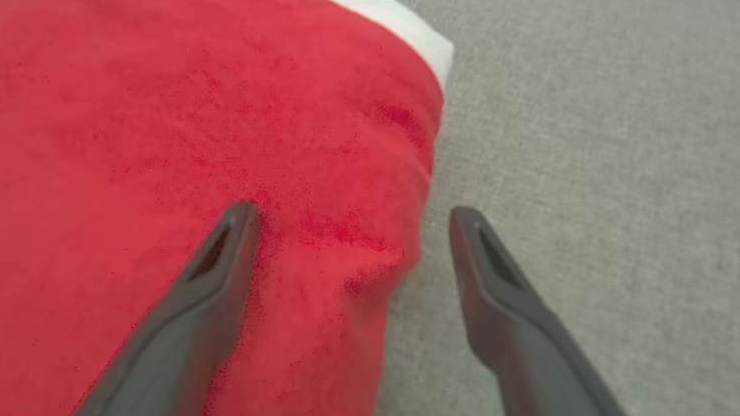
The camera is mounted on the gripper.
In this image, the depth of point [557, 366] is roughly 3 in.
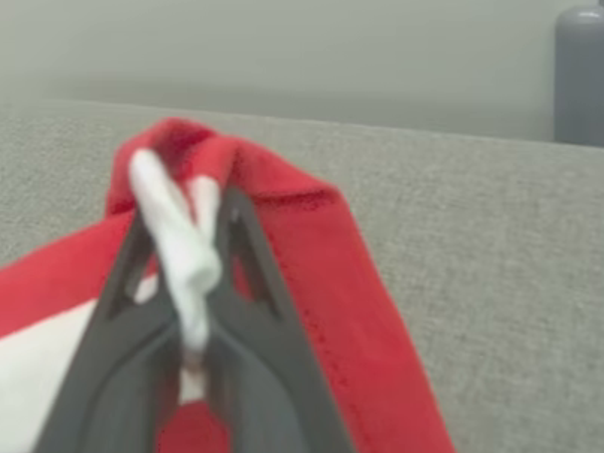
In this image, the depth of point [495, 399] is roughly 8 in.
